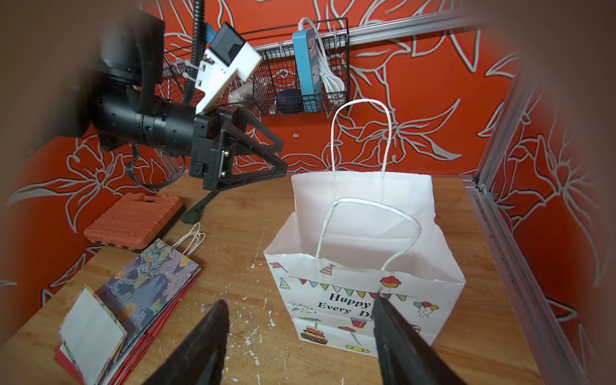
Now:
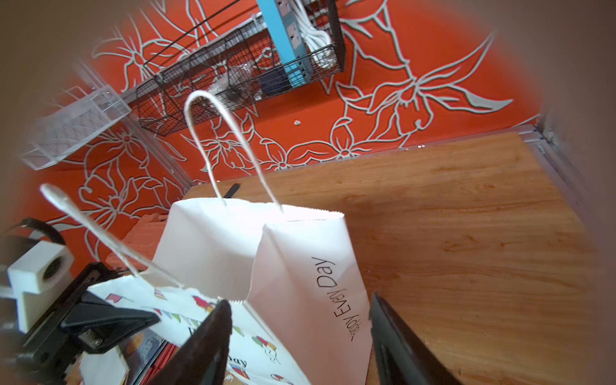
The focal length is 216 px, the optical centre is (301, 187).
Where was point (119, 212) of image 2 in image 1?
[104, 186]
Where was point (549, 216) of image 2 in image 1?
[471, 243]
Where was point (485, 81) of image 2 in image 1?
[445, 137]
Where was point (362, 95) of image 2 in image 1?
[354, 126]
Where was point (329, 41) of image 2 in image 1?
[343, 88]
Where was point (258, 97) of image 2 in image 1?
[272, 111]
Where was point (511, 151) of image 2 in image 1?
[455, 193]
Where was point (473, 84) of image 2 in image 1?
[437, 137]
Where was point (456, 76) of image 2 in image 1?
[426, 129]
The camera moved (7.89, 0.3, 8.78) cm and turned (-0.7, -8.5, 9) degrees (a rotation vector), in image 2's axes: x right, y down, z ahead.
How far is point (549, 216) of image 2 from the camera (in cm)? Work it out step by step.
Same point in image 1: (471, 243)
Lens distortion: small
Corrected for the turn = (471, 243) rotated by (0.7, 8.5, -9) degrees = (538, 214)
Parallax in x = 538 - 549 = -11 px
Pixels from centre = 538 - 301 = 237 px
Depth = (focal length * move right - pixels from centre * move ahead) / parallax = (216 * 7.89 - 237 * 8.78) / (-11) = (1704.24 - 2080.86) / (-11) = -376.62 / (-11) = 34.2 cm
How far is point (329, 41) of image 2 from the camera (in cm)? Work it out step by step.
Same point in image 1: (343, 88)
Lens distortion: small, but non-square pixels can throw off triangulation
Depth by eye: about 36.0 cm
